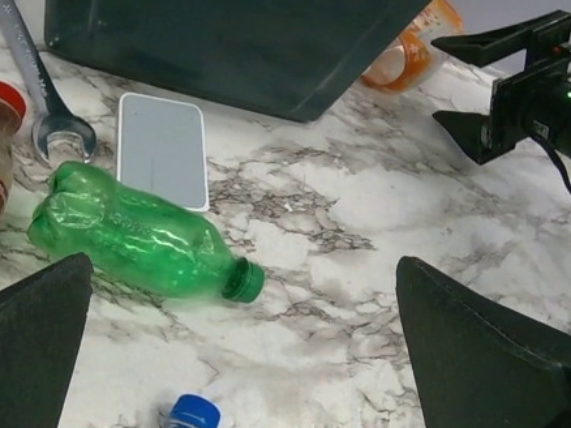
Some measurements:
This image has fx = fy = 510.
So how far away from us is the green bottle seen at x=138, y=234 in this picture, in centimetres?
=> Looks like 31 cm.
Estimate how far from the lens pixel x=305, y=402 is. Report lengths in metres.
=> Roughly 0.37 m from the viewpoint.
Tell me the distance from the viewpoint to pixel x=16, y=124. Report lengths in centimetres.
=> Around 34 cm.
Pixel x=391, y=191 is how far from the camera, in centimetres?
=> 52 cm.
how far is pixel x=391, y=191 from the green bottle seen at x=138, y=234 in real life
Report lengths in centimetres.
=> About 29 cm apart.
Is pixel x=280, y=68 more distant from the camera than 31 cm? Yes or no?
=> yes
